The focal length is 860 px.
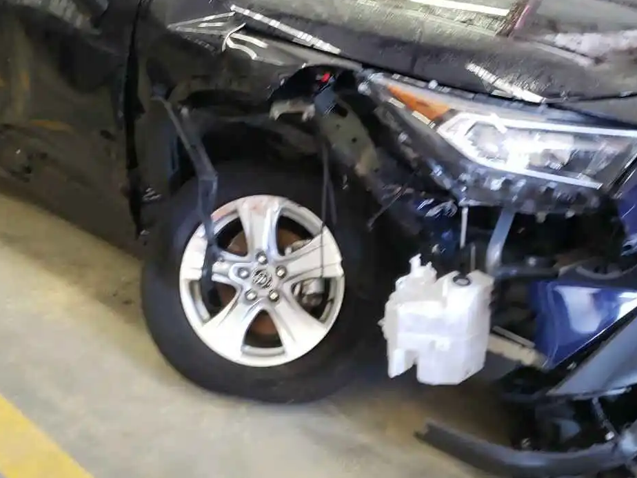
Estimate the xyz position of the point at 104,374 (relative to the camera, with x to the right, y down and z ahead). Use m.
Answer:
(-0.68, 0.43, 2.71)

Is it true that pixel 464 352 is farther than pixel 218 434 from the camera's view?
No

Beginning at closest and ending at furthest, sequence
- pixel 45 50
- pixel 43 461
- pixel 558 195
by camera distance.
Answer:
pixel 558 195 < pixel 43 461 < pixel 45 50

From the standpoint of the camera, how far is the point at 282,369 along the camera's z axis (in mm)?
2503

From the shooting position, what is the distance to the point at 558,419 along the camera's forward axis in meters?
2.28

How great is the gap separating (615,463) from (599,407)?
6.0 inches

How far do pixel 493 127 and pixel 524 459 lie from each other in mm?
824

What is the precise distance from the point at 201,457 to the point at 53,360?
70cm

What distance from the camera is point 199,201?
7.84 feet

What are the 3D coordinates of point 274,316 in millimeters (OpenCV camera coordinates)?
(-128, 221, 2484)

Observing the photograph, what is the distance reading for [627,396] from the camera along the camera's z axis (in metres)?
2.45

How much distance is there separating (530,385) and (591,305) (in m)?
0.28

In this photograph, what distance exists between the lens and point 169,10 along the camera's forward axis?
8.00ft

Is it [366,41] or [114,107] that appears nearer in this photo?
[366,41]

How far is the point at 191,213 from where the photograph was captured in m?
2.47

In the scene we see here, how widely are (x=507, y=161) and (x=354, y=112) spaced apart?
0.39m

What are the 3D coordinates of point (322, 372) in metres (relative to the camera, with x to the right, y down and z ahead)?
(0.01, 0.38, 2.47)

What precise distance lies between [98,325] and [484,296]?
151 centimetres

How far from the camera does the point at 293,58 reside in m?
2.14

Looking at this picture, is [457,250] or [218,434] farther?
[218,434]

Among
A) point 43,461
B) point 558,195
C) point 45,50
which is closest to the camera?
point 558,195

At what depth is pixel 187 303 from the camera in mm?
2540

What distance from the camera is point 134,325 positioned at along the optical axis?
118 inches
